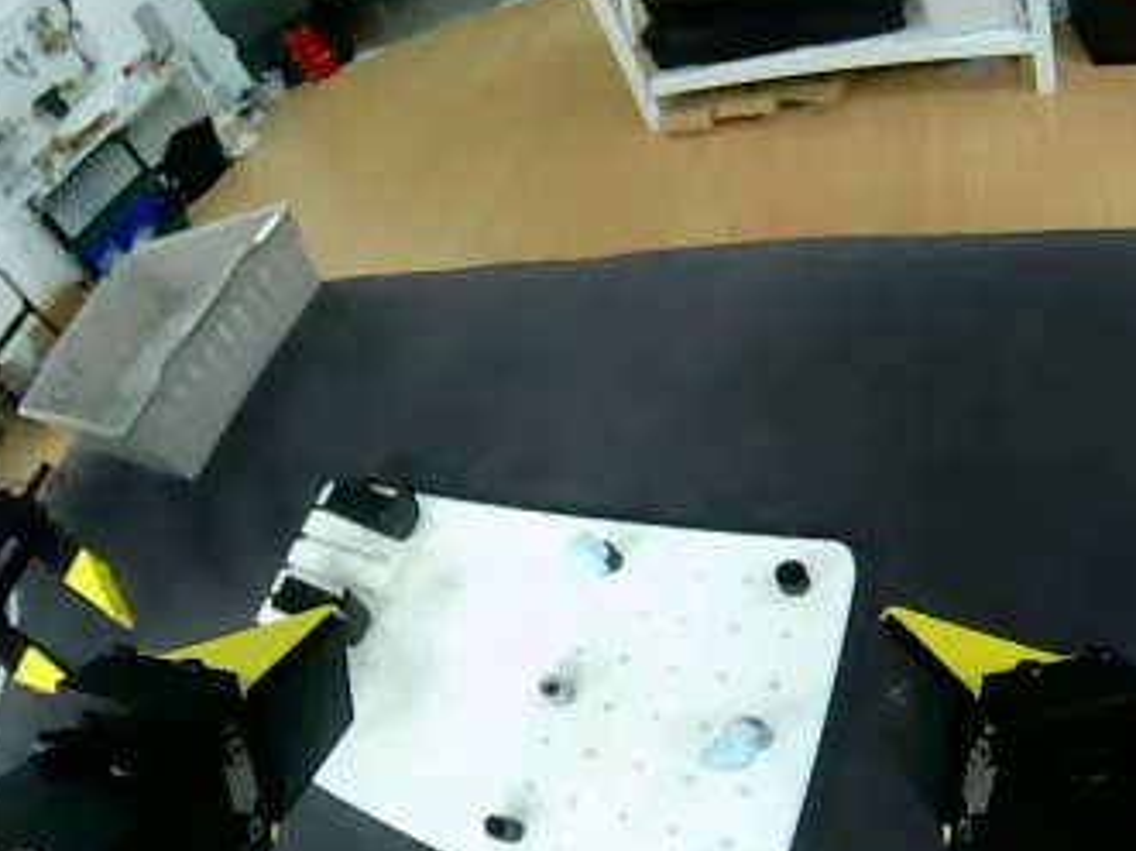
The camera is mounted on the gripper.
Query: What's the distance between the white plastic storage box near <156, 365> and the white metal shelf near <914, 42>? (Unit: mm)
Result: 1786 mm.
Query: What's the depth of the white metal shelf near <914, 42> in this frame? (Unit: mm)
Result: 1646 mm.
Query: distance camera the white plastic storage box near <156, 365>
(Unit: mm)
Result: 644 mm.
